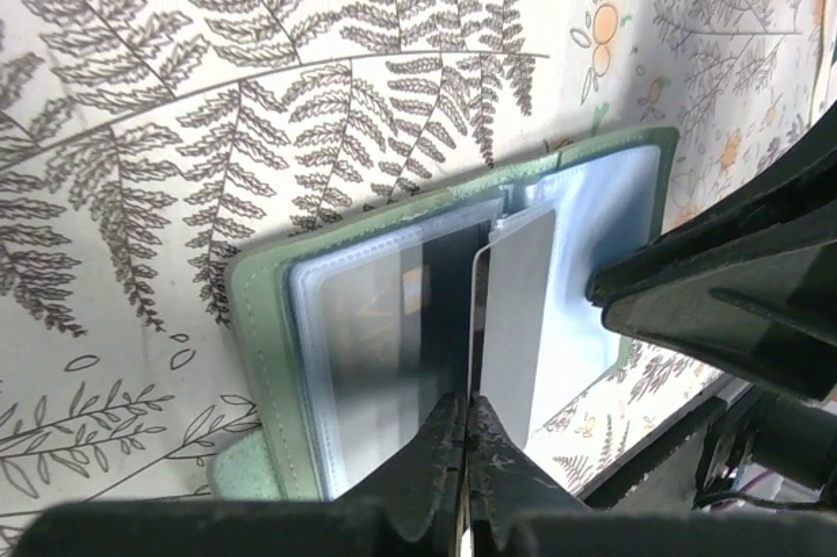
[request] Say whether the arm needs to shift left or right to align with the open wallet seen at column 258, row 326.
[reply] left
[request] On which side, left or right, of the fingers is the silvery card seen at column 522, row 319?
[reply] right
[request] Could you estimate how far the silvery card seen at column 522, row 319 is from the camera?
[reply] 6.8in
